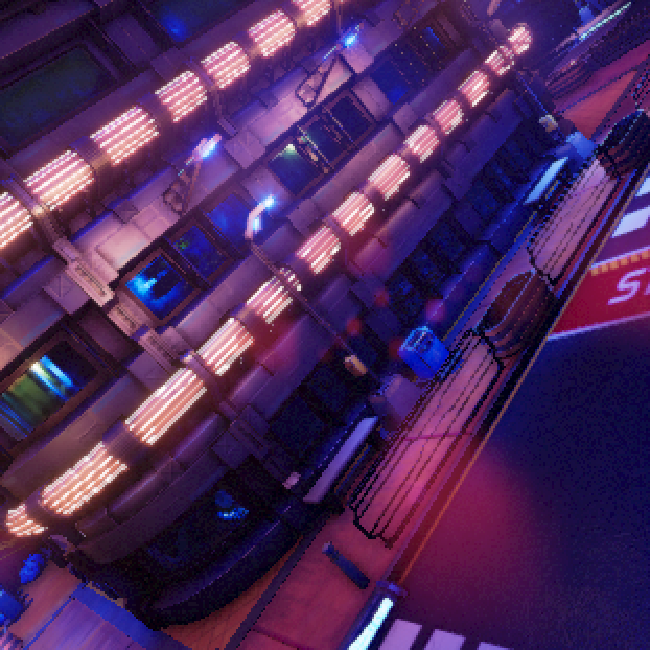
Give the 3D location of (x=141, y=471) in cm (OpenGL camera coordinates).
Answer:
(-391, -316, -1500)

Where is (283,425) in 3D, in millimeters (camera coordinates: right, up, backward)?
(-951, -2462, -16682)

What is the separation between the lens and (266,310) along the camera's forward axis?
50.4ft

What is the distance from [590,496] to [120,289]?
10.6m

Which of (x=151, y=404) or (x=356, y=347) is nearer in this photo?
(x=151, y=404)

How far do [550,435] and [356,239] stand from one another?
27.6 feet

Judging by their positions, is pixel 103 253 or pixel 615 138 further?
pixel 615 138

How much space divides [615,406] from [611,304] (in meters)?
3.50

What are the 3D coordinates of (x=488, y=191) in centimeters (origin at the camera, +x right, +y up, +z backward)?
(551, 447, -2184)

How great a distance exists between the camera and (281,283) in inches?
617

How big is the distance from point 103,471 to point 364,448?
20.1 feet

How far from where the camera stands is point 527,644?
336 inches

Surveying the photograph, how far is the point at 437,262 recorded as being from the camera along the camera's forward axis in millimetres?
19941

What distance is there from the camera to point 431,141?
1888 centimetres

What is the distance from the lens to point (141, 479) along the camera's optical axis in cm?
1501

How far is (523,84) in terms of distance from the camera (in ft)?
69.3

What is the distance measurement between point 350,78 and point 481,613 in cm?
1479

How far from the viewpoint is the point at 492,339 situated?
14706 mm

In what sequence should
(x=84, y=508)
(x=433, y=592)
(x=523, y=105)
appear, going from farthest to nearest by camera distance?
(x=523, y=105)
(x=84, y=508)
(x=433, y=592)

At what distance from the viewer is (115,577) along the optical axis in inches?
673

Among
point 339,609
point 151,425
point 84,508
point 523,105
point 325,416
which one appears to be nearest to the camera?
point 339,609

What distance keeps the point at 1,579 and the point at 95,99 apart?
2658 centimetres

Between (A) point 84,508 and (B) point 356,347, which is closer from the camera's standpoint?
(A) point 84,508
